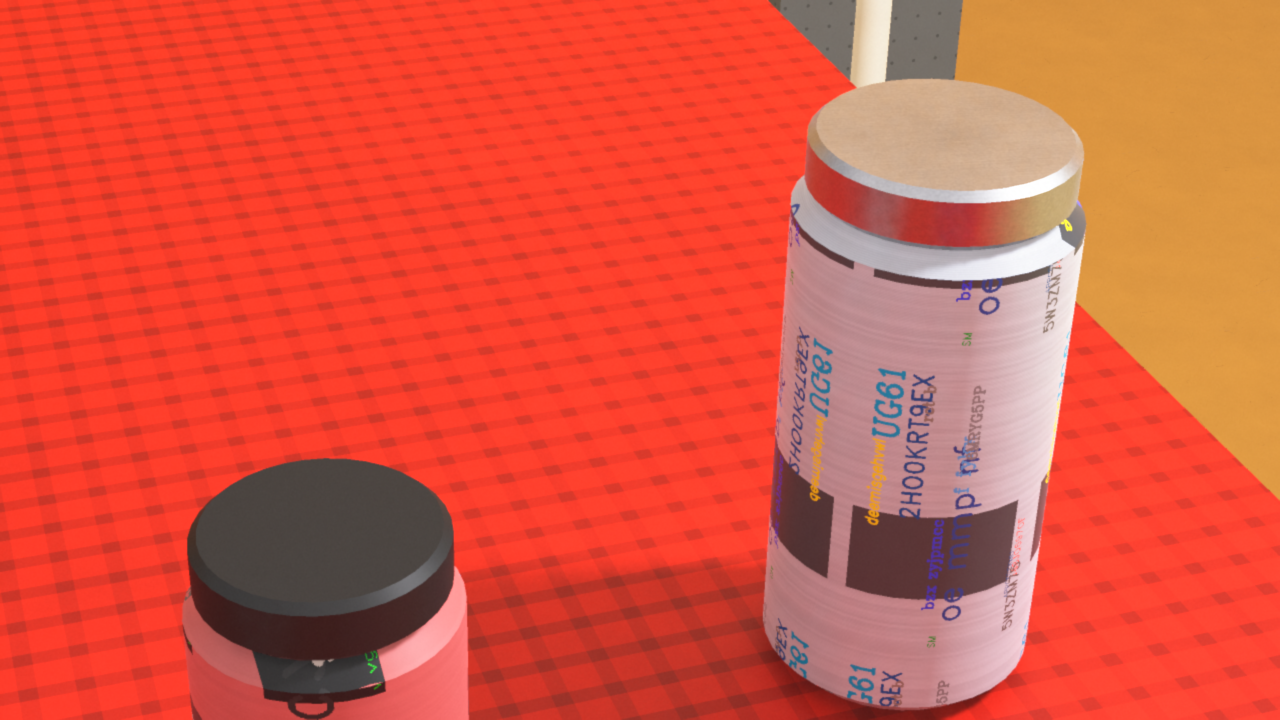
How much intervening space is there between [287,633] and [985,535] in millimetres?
179

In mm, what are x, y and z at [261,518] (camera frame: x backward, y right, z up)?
(-470, -80, -34)

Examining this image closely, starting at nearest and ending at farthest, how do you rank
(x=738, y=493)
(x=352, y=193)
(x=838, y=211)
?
(x=838, y=211), (x=738, y=493), (x=352, y=193)

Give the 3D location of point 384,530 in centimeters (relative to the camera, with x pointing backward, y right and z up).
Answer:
(-46.7, -5.4, -3.6)

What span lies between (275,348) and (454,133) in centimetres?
16.9

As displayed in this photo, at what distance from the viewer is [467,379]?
701mm

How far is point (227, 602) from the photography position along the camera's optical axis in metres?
0.45

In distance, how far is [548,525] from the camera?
2.082ft

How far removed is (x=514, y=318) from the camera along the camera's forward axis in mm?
734

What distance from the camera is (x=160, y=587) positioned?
605mm

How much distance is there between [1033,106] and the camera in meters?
0.53

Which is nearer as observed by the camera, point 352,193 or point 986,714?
point 986,714

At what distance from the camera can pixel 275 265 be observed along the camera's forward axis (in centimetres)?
76.1

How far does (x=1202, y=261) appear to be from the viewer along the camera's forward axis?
6.736 ft

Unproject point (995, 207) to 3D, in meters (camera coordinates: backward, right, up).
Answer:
(-0.491, 0.079, 0.034)

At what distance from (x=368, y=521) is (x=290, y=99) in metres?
0.44

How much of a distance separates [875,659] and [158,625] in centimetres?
19.1

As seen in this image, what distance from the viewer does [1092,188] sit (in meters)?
2.18

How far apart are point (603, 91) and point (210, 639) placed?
1.526 ft

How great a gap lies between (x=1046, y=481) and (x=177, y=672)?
0.23 meters

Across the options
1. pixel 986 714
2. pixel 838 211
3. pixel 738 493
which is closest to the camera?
pixel 838 211

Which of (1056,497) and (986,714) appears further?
(1056,497)

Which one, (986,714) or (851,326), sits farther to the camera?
(986,714)
